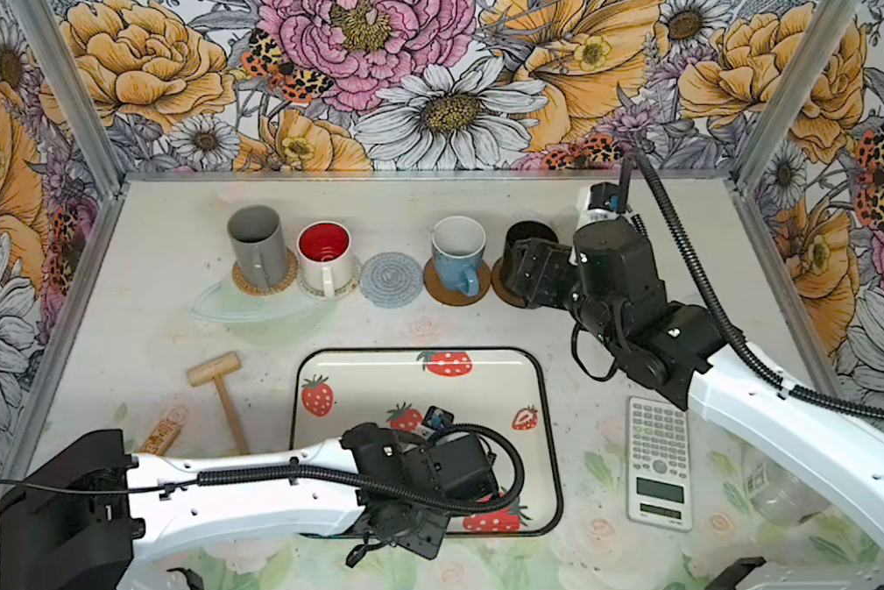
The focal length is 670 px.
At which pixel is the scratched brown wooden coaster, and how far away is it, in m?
(497, 273), 1.089 m
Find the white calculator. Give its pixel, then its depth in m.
(660, 479), 0.865 m
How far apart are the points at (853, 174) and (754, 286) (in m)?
0.225
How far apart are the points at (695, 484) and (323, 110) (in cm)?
81.7
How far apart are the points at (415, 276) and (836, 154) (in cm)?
68.7
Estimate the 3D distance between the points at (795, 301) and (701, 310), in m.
0.675
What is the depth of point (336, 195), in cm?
123.3
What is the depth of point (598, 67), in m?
1.116
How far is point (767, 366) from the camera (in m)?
0.533
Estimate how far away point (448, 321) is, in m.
1.038
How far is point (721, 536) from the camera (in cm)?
83.7
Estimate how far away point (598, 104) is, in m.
1.174
